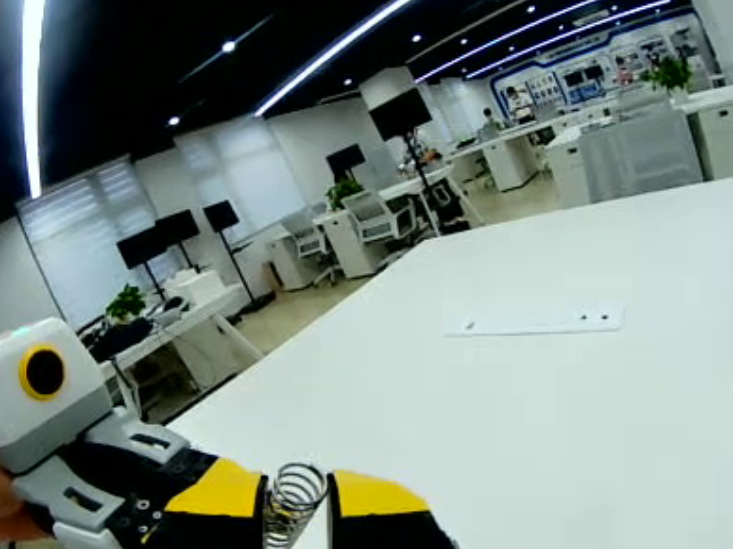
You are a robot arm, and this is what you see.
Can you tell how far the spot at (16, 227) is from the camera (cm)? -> 323 cm
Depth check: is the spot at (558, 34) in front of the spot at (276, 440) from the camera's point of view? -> No
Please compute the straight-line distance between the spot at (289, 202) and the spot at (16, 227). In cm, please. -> 380 cm
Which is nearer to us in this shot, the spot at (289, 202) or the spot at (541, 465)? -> The spot at (541, 465)
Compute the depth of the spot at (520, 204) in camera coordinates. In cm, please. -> 434 cm
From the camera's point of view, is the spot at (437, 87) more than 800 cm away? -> No
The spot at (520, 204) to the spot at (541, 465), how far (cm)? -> 446 cm
